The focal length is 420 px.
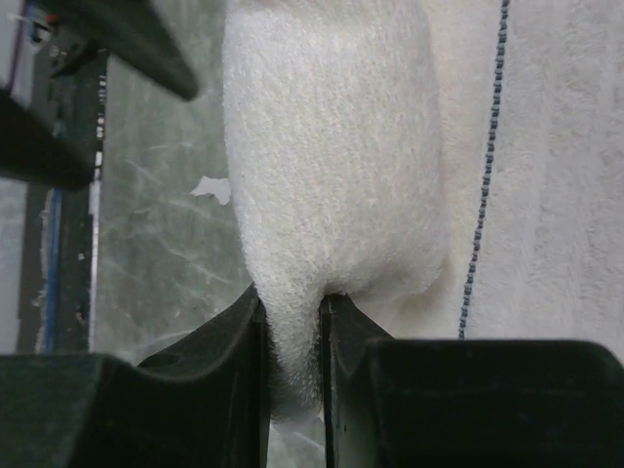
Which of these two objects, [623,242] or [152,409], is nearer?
[152,409]

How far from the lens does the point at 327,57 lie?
4.47 inches

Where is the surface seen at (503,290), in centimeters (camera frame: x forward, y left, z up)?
(14.6, -6.7, -2.0)

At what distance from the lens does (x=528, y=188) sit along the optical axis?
5.72 inches

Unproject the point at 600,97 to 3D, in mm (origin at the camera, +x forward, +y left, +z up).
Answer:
(136, -95, 45)

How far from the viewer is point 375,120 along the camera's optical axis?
0.111 m

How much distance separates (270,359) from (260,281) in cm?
2.0

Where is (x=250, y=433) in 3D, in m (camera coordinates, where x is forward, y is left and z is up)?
(0.079, 0.012, -0.037)

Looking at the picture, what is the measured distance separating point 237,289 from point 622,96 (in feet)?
0.588

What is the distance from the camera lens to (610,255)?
0.129m

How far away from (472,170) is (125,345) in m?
0.234

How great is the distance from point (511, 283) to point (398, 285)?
0.045 m

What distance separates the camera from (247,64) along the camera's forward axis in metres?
0.120

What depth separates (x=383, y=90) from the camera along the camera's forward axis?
11.2 centimetres

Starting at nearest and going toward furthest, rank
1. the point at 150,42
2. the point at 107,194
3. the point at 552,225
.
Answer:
1. the point at 150,42
2. the point at 552,225
3. the point at 107,194

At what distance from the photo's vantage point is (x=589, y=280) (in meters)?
0.132

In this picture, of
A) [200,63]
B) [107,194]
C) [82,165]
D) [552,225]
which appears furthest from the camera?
[107,194]

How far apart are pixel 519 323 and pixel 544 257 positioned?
0.077 feet

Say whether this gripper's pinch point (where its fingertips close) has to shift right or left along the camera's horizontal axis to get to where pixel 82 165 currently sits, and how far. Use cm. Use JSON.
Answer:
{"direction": "left", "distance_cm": 8.4}

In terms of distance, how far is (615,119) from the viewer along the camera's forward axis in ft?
0.436

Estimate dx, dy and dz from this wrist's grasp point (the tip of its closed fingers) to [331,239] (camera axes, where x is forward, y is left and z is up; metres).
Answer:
(-0.043, -0.009, 0.017)

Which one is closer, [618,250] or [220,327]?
[220,327]

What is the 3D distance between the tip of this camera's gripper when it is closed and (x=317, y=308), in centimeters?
4.1

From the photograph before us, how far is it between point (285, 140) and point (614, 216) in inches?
4.14

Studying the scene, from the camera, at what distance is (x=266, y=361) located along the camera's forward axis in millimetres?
101

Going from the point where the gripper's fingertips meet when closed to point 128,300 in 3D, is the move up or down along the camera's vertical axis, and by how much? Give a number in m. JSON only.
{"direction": "down", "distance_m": 0.025}
